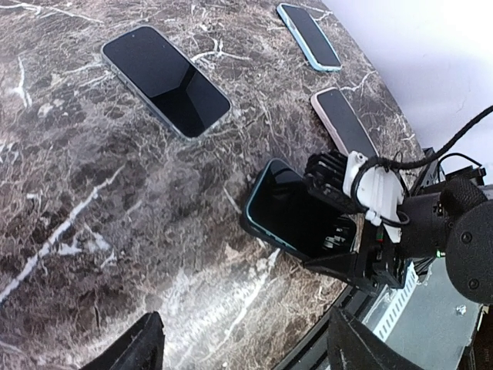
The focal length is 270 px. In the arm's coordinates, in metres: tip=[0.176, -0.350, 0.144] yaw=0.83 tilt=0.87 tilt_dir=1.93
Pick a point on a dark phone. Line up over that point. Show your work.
Dark phone: at (281, 215)
Going straight down, the gripper lands at: (171, 297)
Offset right in the picture ≈ 0.098 m
Offset up in the picture ≈ 0.076 m
Picture right, in the arm's axes = (cos(yaw), sin(yaw)) = (cos(0.83), sin(0.83)) = (0.675, 0.738)
Picture up, in the arm's axes = (-sin(yaw), cos(yaw)) = (-0.738, 0.675)
Move = offset right × picture right + offset up × picture up = 0.098 × (0.675, 0.738) + 0.076 × (-0.738, 0.675) = (0.010, 0.124) m
Goal = tip + move = (0.176, -0.350) + (0.010, 0.124) = (0.186, -0.226) m
Length of the move = √(0.010² + 0.124²) = 0.124 m
Lined up before the move (within 0.02 m)? 0.124 ≥ 0.02, so no
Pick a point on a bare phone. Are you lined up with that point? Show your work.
Bare phone: at (336, 113)
Going straight down, the gripper lands at: (171, 297)
Offset right in the picture ≈ 0.210 m
Offset up in the picture ≈ 0.231 m
Picture right, in the arm's axes = (cos(yaw), sin(yaw)) = (cos(0.83), sin(0.83)) = (0.675, 0.738)
Picture up, in the arm's axes = (-sin(yaw), cos(yaw)) = (-0.738, 0.675)
Move = offset right × picture right + offset up × picture up = 0.210 × (0.675, 0.738) + 0.231 × (-0.738, 0.675) = (-0.029, 0.311) m
Goal = tip + move = (0.176, -0.350) + (-0.029, 0.311) = (0.147, -0.039) m
Length of the move = √((-0.029)² + 0.311²) = 0.312 m
Lined up (within 0.02 m)? 0.312 ≥ 0.02, so no
